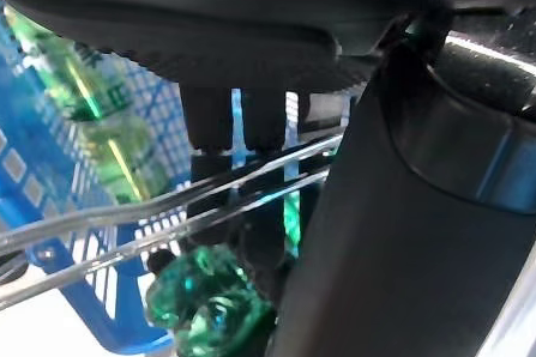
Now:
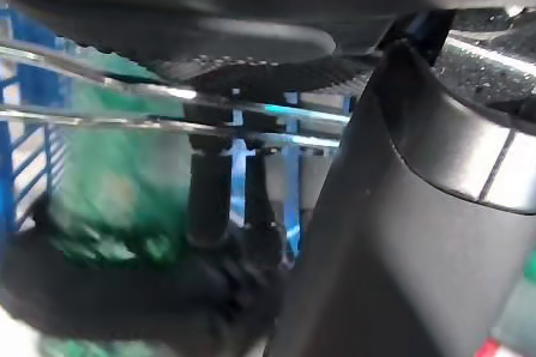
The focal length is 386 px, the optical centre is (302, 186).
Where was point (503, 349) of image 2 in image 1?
out of view
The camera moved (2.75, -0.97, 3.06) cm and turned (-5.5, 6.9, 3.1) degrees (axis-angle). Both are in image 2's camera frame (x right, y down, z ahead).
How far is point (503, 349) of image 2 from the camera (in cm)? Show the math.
Same point in image 1: out of view, so can't triangulate
Estimated depth: about 42.0 cm
